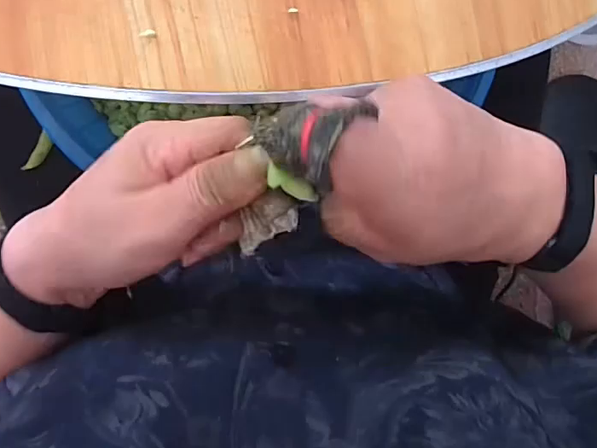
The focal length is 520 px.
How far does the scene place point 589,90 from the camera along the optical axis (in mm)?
1164

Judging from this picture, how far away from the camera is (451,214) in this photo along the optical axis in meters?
0.192

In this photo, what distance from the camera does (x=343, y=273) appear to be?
326 mm

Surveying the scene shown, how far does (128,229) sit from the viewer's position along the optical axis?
197mm

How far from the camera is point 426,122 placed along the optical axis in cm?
19.0

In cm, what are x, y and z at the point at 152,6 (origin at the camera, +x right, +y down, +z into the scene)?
(-7.1, -10.6, 23.4)

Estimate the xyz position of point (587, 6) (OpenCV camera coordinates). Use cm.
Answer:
(19.8, -12.9, 28.7)

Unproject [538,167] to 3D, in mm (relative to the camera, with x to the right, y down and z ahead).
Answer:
(113, -21, 225)

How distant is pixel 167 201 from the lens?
194 mm

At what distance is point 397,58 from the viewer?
0.265 meters

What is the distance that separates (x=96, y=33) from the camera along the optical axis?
0.230 metres

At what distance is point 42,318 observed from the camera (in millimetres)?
237
